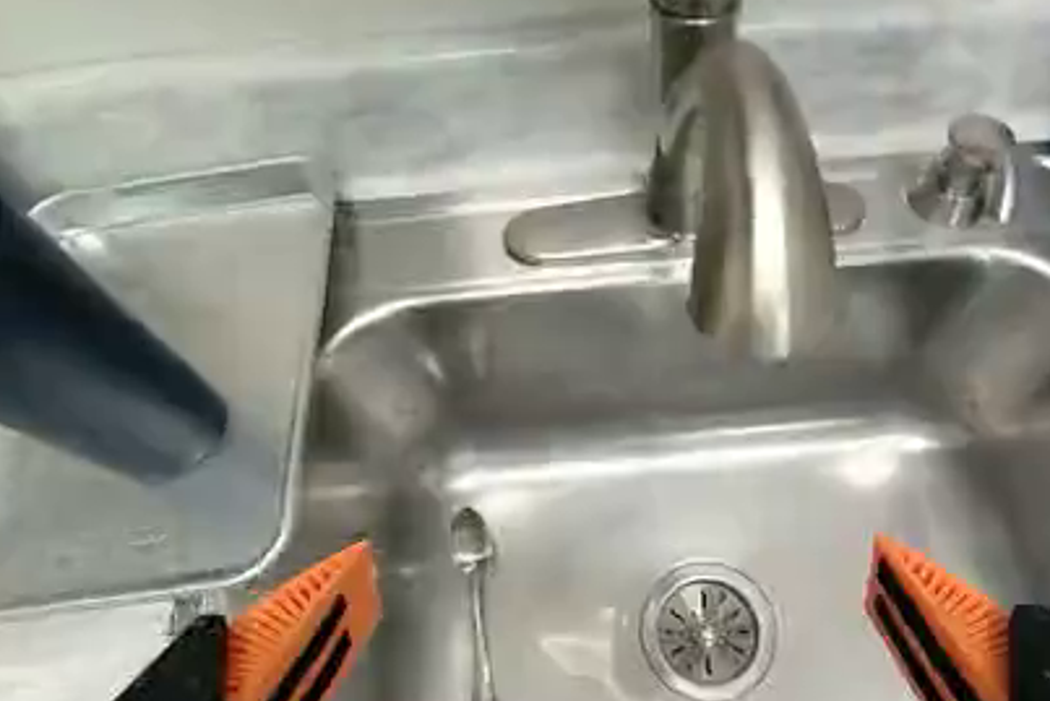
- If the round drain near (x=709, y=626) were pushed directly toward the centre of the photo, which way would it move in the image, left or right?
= left
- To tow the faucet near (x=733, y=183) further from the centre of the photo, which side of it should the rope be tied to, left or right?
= right
